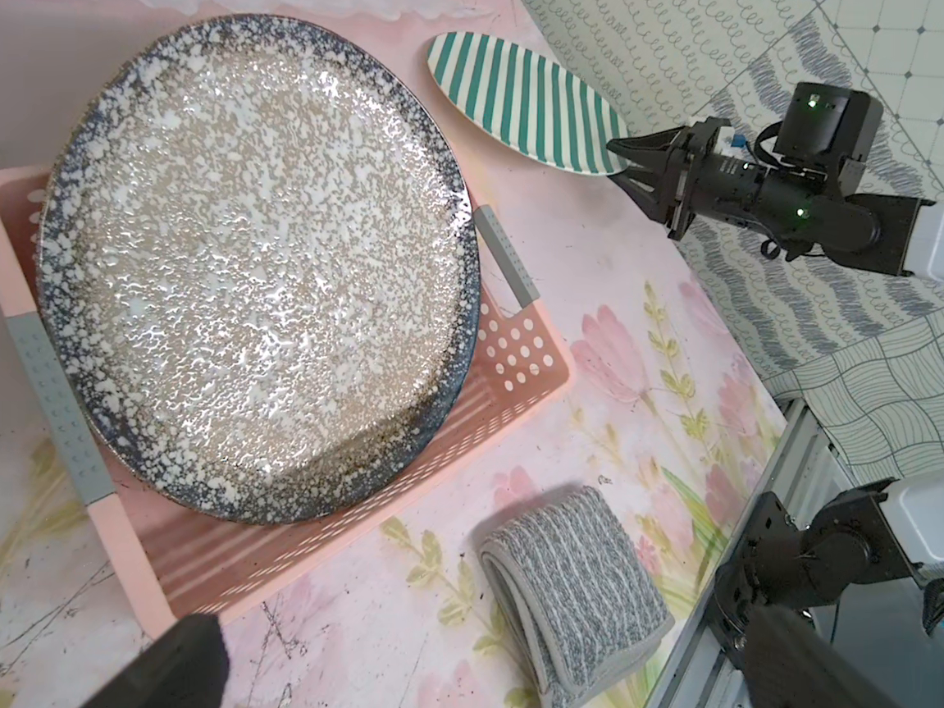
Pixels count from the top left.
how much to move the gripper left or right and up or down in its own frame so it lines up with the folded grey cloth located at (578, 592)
66 mm to the right, 239 mm down
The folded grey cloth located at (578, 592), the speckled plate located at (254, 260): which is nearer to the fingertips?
the speckled plate
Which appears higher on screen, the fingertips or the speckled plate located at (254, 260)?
the speckled plate located at (254, 260)
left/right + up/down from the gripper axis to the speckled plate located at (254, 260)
131 mm to the left, 21 mm down
